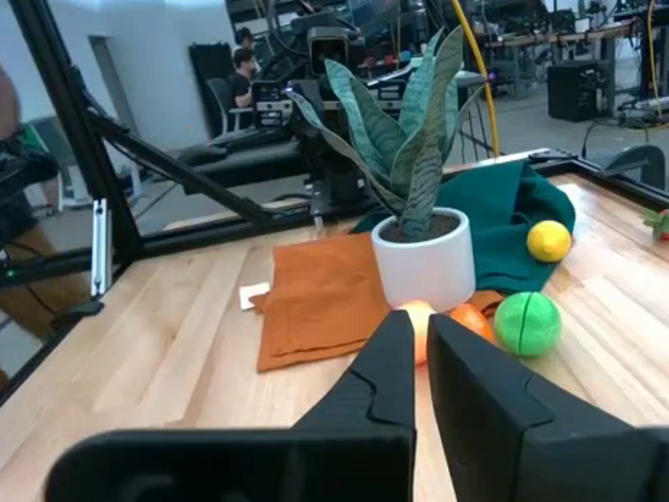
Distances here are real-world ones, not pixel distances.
Give an estimate of the distance between the spot at x=485, y=13 and the spot at x=355, y=131. Roughly is fine. Don't use digits.
five hundred seventy-three centimetres
Please identify which of the spot at x=345, y=276 and the spot at x=255, y=169 is nearest the camera.
the spot at x=345, y=276
From where this photo was taken, how far away is the spot at x=234, y=160? Roughly is fine. Don't use digits.
one hundred eight centimetres
